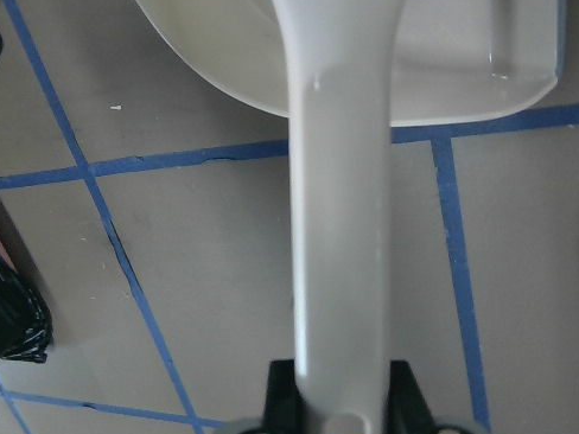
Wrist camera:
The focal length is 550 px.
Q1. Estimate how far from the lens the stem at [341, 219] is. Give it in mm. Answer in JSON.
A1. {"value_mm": 125}

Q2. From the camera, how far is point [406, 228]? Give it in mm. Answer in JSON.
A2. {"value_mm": 309}

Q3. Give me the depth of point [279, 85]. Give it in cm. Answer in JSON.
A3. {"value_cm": 25.2}

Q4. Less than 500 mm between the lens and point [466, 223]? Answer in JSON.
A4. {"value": true}

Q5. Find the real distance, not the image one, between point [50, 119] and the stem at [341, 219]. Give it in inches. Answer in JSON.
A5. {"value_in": 12.0}

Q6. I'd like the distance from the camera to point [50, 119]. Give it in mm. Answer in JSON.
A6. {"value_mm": 368}

